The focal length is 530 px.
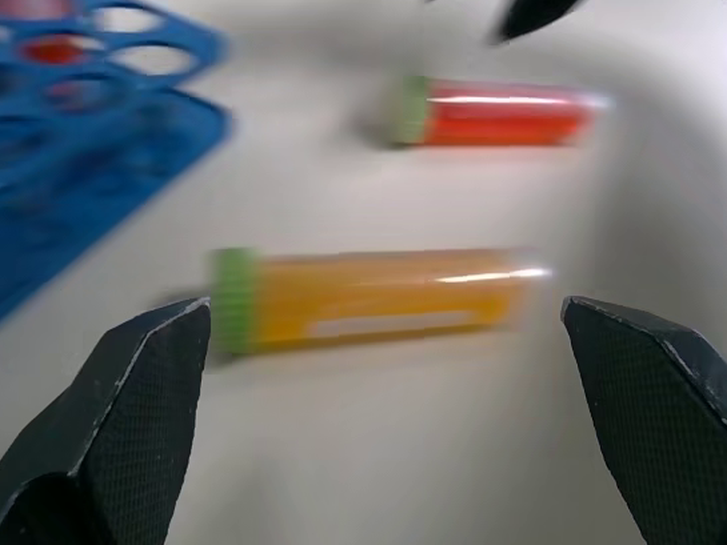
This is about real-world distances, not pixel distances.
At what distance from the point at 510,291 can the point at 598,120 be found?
169mm

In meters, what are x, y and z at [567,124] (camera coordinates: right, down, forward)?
(0.103, -0.075, 0.270)

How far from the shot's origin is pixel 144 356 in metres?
0.070

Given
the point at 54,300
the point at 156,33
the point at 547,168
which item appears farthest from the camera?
the point at 547,168

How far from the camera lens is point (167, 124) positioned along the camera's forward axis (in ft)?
0.780

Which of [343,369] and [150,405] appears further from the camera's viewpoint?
[343,369]

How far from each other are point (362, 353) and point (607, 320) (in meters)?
0.102

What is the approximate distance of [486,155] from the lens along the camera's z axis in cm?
26.3

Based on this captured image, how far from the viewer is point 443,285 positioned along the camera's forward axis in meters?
0.177

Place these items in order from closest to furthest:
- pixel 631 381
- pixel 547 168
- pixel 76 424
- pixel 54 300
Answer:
pixel 76 424
pixel 631 381
pixel 54 300
pixel 547 168

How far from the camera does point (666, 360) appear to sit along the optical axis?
0.072 metres

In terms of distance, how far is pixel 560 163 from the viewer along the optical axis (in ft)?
0.883

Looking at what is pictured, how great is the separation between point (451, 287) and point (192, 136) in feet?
0.461

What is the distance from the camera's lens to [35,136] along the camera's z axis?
0.166m

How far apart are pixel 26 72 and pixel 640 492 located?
0.223m

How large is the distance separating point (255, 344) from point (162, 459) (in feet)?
0.290

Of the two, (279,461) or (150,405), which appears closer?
(150,405)

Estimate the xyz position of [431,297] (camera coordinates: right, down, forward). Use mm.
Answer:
(22, 8, 176)

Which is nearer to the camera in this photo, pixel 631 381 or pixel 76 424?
pixel 76 424

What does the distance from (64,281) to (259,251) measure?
2.76 inches

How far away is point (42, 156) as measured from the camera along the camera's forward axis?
160 millimetres

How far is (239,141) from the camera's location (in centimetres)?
24.4

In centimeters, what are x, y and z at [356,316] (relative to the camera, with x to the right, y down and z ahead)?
(-0.2, 1.4, 16.8)
